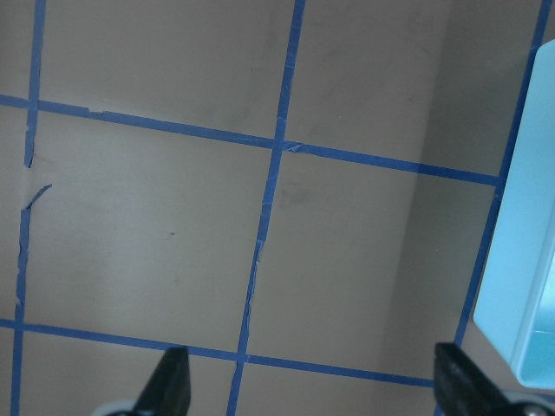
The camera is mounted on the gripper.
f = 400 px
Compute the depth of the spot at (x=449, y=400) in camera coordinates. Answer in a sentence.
The spot at (x=449, y=400) sits 131 mm from the camera.
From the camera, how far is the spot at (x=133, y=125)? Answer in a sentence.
The camera sees the spot at (x=133, y=125) at a depth of 402 mm.
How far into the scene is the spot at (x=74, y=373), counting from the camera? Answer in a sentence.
The camera depth at the spot at (x=74, y=373) is 452 mm.
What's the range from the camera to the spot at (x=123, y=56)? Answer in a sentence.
The spot at (x=123, y=56) has a depth from the camera of 390 mm.
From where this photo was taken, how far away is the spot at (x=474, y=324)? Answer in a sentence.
From the lens, the spot at (x=474, y=324) is about 451 mm away.
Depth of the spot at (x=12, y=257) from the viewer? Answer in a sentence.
Seen from the camera, the spot at (x=12, y=257) lies at a depth of 425 mm.
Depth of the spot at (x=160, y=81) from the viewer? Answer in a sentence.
Relative to the camera, the spot at (x=160, y=81) sits at a depth of 395 mm.
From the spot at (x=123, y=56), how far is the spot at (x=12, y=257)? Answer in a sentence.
In the real scene, the spot at (x=123, y=56) and the spot at (x=12, y=257) are separated by 243 mm, point to point.
